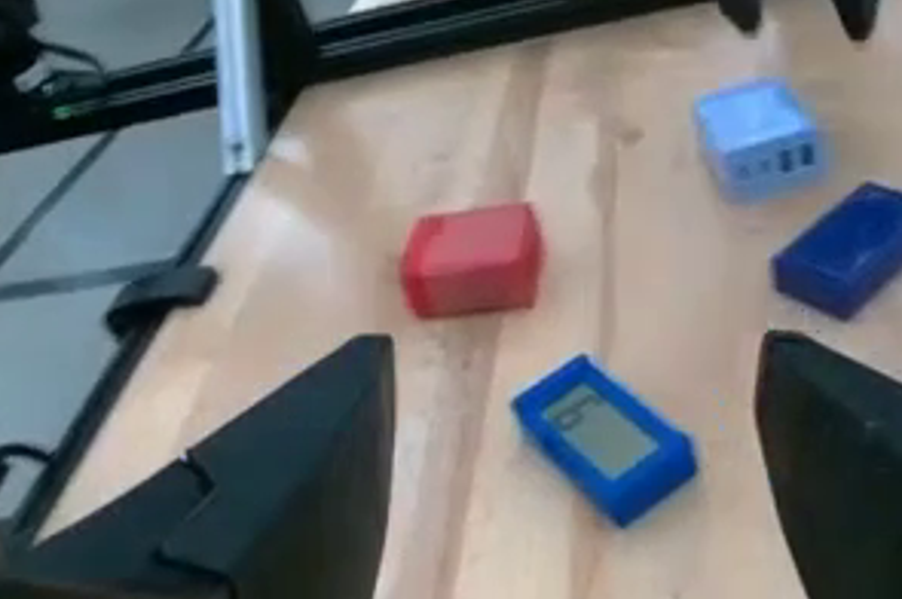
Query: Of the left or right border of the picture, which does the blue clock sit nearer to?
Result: Right
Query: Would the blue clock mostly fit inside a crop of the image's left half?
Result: No
